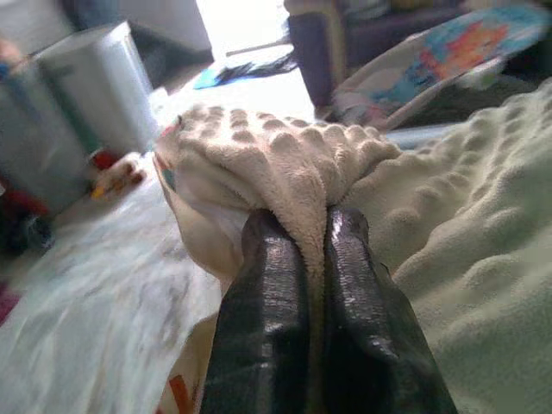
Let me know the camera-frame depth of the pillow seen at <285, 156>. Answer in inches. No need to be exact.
Maybe 4 in.
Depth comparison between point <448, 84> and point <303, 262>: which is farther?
Point <448, 84>, I'd say.
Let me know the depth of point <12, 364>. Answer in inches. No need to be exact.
Somewhere near 40 in.
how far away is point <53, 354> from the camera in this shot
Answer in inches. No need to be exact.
It's about 40 in away.
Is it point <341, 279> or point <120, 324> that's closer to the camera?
Pretty sure it's point <341, 279>.
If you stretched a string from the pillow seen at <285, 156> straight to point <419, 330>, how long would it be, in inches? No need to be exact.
The distance is about 2 in.
